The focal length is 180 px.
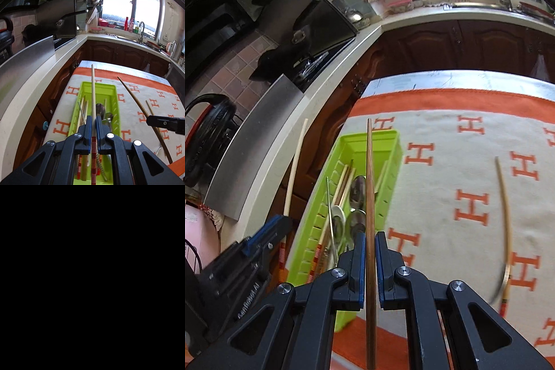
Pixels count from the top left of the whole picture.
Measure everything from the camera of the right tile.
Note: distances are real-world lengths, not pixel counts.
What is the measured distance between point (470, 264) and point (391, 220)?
127 mm

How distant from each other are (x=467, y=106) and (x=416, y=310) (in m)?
0.342

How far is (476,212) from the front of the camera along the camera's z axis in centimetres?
19.6

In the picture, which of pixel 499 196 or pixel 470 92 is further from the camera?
pixel 470 92

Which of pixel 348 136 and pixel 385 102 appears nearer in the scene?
pixel 348 136

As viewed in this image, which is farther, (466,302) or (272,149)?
(272,149)

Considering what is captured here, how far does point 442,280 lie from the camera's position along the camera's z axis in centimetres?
17.9

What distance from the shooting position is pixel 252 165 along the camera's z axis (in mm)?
309

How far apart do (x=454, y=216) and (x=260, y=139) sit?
394mm

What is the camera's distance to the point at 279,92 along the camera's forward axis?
33.7 centimetres

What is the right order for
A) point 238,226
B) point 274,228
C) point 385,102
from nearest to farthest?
point 274,228 < point 238,226 < point 385,102

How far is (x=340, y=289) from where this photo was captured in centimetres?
6.7

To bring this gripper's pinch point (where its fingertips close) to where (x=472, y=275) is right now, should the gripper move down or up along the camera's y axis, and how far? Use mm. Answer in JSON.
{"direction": "down", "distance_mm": 63}

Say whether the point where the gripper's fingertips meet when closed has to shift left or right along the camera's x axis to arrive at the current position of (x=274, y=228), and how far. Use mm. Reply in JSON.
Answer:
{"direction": "left", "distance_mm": 93}

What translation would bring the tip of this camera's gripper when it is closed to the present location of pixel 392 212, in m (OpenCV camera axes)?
(0.033, -0.004, 0.127)

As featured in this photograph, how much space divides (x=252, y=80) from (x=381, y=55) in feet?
1.819

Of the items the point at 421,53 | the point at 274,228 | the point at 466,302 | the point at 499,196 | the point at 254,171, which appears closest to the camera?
the point at 466,302

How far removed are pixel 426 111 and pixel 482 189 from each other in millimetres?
191

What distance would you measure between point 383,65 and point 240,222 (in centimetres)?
76.9

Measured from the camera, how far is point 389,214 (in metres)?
0.253

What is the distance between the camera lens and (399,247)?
22.5 cm

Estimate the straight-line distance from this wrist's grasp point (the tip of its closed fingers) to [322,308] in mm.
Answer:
77

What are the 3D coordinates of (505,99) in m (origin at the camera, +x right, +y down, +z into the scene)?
(0.268, -0.176, 0.240)

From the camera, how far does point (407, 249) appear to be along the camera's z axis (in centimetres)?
21.8

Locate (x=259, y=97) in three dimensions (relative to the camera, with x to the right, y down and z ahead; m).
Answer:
(-0.575, -0.468, 0.698)

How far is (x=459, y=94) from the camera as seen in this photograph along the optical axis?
294mm

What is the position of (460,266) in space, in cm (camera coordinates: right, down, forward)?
(11.1, 9.8, 17.6)
